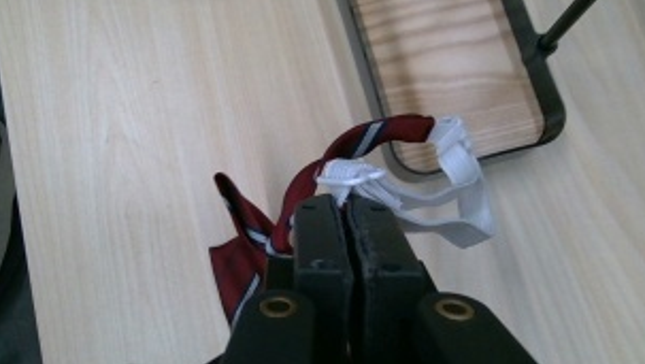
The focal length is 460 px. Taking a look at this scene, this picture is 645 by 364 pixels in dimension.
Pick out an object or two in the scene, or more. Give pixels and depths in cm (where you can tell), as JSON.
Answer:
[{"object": "tray", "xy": [450, 47], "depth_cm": 29.1}, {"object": "red bow tie", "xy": [254, 252]}]

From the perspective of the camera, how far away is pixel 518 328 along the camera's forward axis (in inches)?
10.62

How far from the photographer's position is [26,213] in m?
0.28

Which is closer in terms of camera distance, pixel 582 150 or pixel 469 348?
pixel 469 348

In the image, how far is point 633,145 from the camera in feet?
0.95

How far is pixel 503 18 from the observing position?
295 millimetres

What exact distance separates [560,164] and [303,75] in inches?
6.54

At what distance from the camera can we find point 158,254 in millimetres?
275

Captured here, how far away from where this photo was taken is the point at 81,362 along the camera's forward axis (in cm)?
26.2

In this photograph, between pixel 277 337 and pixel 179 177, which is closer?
pixel 277 337

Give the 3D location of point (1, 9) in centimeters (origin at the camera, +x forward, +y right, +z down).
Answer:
(30.4, -21.9, -11.8)

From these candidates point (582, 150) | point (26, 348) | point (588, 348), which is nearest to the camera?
point (588, 348)

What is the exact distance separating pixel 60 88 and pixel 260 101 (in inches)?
5.22

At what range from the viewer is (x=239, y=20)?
0.30 meters

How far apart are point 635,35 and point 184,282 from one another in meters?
0.32

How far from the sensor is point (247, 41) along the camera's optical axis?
0.988 ft

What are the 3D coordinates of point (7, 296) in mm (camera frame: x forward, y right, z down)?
(346, -249, 91)

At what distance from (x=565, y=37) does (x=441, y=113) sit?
98 mm
